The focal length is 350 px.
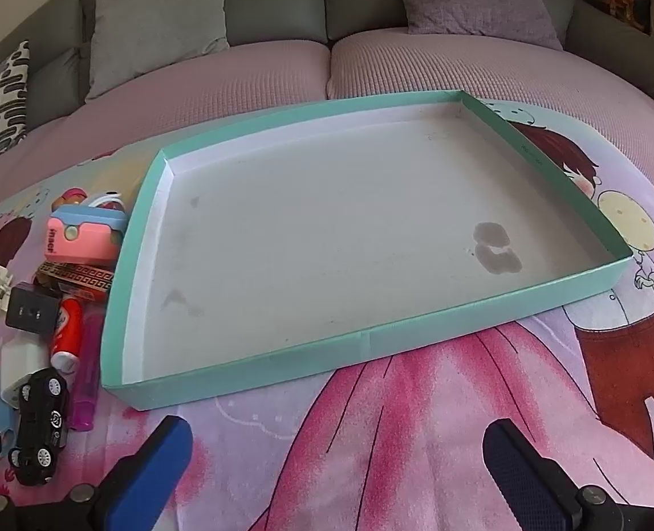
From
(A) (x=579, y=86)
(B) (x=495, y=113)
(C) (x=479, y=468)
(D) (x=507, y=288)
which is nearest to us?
(C) (x=479, y=468)

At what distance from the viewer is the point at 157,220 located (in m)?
0.250

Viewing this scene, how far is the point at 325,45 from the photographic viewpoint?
822 mm

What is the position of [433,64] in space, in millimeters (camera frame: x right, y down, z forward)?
(156, -311, 452)

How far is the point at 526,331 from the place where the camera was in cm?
15.4

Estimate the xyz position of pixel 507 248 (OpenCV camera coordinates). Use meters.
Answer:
(0.107, -0.013, 0.190)

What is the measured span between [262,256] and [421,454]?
0.465 ft

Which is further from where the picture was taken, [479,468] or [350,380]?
[350,380]

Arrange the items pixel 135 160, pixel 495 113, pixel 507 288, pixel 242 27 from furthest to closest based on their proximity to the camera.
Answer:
pixel 242 27 > pixel 135 160 > pixel 495 113 > pixel 507 288

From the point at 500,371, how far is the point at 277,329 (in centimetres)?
11.2

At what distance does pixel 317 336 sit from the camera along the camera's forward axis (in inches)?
6.67

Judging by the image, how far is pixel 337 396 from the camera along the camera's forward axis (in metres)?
0.148

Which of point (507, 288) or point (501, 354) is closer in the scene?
point (501, 354)

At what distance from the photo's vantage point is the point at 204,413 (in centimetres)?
15.1

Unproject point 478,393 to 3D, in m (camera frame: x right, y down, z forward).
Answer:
(0.068, 0.056, 0.139)

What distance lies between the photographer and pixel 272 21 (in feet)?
2.455

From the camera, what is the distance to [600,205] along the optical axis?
204 millimetres

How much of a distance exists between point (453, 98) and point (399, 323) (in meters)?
0.261

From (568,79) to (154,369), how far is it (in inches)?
27.57

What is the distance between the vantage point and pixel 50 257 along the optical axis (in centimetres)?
19.2

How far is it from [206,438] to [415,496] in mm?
97

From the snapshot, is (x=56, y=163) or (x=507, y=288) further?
(x=56, y=163)

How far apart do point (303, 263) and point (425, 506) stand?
142mm
